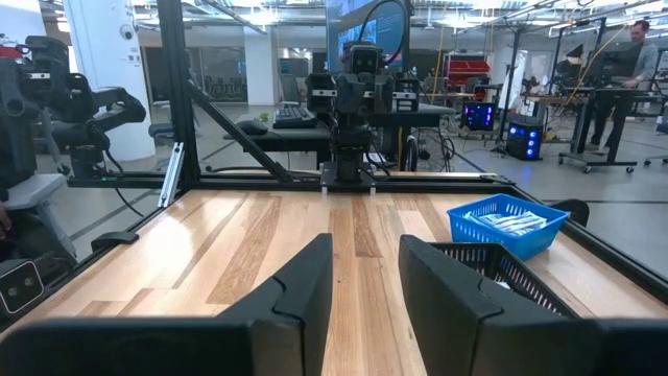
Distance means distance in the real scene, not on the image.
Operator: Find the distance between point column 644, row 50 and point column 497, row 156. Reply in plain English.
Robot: I'd say 174 centimeters.
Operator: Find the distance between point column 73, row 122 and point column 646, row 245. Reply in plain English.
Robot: I'd say 291 centimeters.
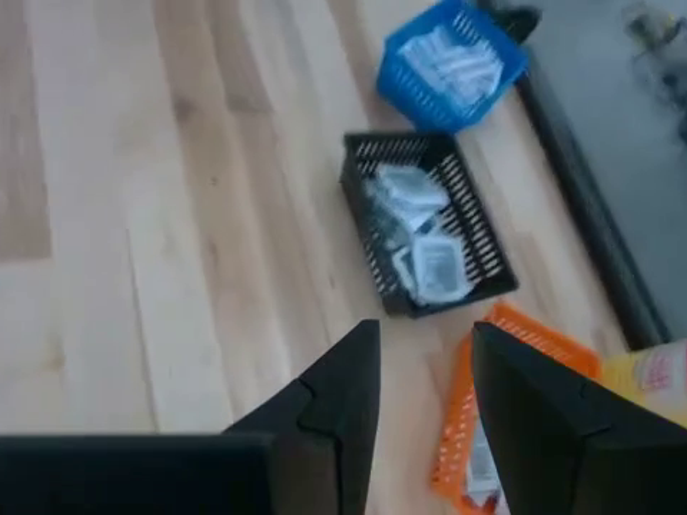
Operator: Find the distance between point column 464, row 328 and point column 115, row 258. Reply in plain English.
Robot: I'd say 27 centimeters.
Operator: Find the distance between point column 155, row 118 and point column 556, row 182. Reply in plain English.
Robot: I'd say 42 centimeters.
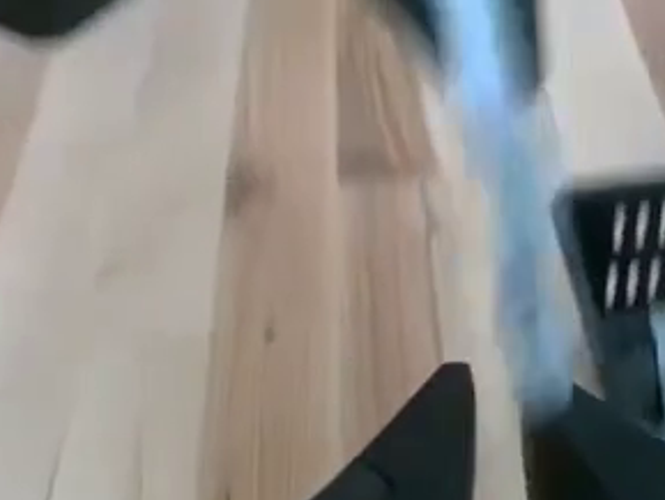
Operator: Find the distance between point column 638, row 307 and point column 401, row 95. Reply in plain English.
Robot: I'd say 14 centimeters.
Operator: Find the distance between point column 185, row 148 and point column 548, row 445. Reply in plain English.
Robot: I'd say 25 centimeters.
